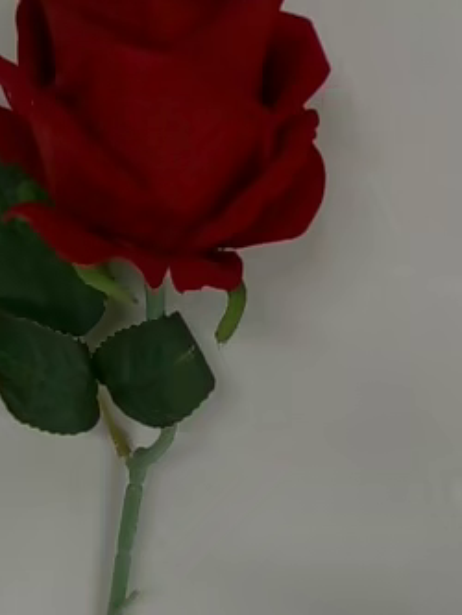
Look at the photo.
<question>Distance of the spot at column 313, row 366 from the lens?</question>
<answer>Looks like 22.7cm.</answer>
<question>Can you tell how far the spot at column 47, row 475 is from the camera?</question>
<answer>Depth: 24.6cm.</answer>
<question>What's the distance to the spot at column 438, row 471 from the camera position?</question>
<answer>Roughly 23.8cm.</answer>
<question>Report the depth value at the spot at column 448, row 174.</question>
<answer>The spot at column 448, row 174 sits about 20.5cm away.</answer>
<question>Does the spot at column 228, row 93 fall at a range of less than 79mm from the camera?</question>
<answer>No.</answer>
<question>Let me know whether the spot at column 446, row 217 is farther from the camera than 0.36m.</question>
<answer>No.</answer>
